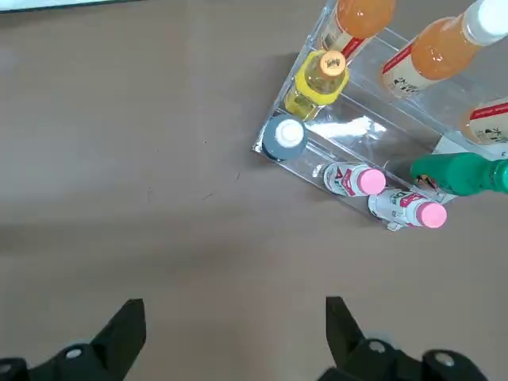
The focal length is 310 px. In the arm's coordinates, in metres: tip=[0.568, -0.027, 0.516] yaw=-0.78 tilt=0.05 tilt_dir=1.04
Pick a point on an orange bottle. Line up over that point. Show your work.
Orange bottle: pixel (447, 45)
Going straight down, the gripper lands at: (255, 201)
Gap right in the image ≈ 0.200 m
Gap up in the image ≈ 0.189 m
Image right, in the arm's axes = (cos(yaw), sin(yaw)) = (cos(-0.78), sin(-0.78)) = (0.711, -0.703)
Image up, in the arm's axes = (-sin(yaw), cos(yaw)) = (0.703, 0.711)
Move = gap right * image right + gap up * image up = 0.200 * (0.711, -0.703) + 0.189 * (0.703, 0.711) = (0.275, -0.006) m
New position = tip + move = (0.568, -0.027) + (0.275, -0.006) = (0.843, -0.033) m
Length of the move = sqrt(0.275^2 + (-0.006)^2) = 0.275 m
Lined up to begin with (within 0.02 m)? 0.275 >= 0.02, so no
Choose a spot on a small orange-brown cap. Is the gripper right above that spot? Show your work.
Small orange-brown cap: pixel (332, 63)
Going straight down, the gripper lands at: (255, 201)
Gap right in the image ≈ 0.092 m
Gap up in the image ≈ 0.183 m
Image right, in the arm's axes = (cos(yaw), sin(yaw)) = (cos(-0.78), sin(-0.78)) = (0.711, -0.703)
Image up, in the arm's axes = (-sin(yaw), cos(yaw)) = (0.703, 0.711)
Move = gap right * image right + gap up * image up = 0.092 * (0.711, -0.703) + 0.183 * (0.703, 0.711) = (0.194, 0.065) m
New position = tip + move = (0.568, -0.027) + (0.194, 0.065) = (0.762, 0.038) m
Length of the move = sqrt(0.194^2 + 0.065^2) = 0.205 m
Lined up (within 0.02 m)? 0.205 >= 0.02, so no
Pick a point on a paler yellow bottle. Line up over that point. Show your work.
Paler yellow bottle: pixel (321, 77)
Going straight down, the gripper lands at: (255, 201)
Gap right in the image ≈ 0.082 m
Gap up in the image ≈ 0.171 m
Image right, in the arm's axes = (cos(yaw), sin(yaw)) = (cos(-0.78), sin(-0.78)) = (0.711, -0.703)
Image up, in the arm's axes = (-sin(yaw), cos(yaw)) = (0.703, 0.711)
Move = gap right * image right + gap up * image up = 0.082 * (0.711, -0.703) + 0.171 * (0.703, 0.711) = (0.179, 0.064) m
New position = tip + move = (0.568, -0.027) + (0.179, 0.064) = (0.747, 0.037) m
Length of the move = sqrt(0.179^2 + 0.064^2) = 0.190 m
Lined up to begin with (within 0.02 m)? 0.190 >= 0.02, so no
